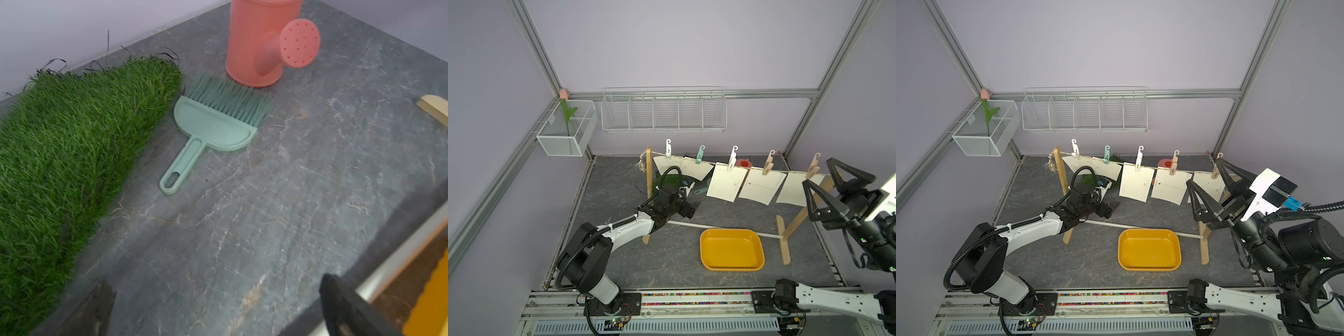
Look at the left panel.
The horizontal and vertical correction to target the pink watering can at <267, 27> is 0.069 metres right and 0.098 metres up.
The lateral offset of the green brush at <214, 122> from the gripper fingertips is 0.005 metres right.
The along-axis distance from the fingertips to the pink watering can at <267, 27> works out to 0.259 metres.
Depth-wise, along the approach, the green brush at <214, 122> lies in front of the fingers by 0.237 metres.
